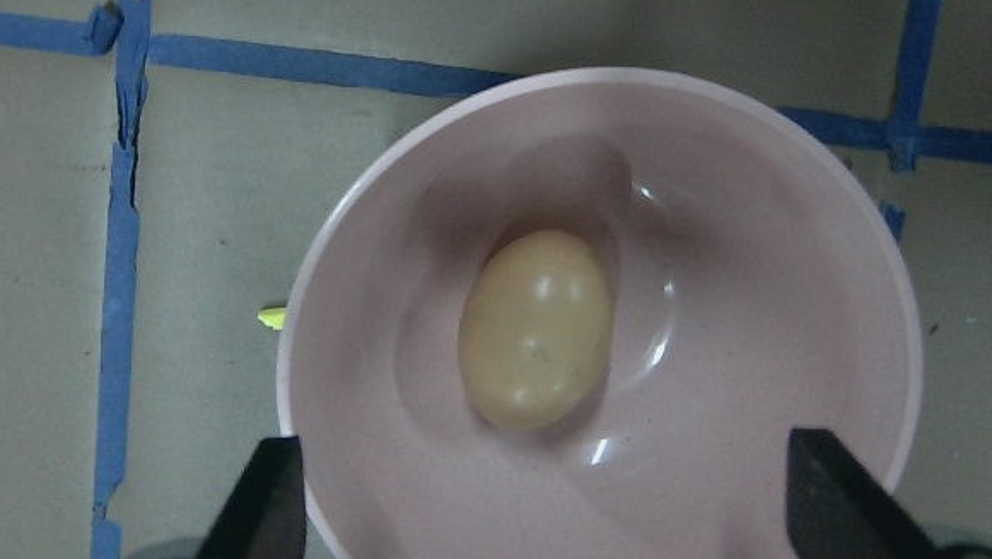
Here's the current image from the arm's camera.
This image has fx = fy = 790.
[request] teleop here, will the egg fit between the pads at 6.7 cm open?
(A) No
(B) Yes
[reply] (B) Yes
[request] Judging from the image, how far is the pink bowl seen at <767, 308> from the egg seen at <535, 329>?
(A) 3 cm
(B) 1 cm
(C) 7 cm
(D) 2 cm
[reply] (C) 7 cm
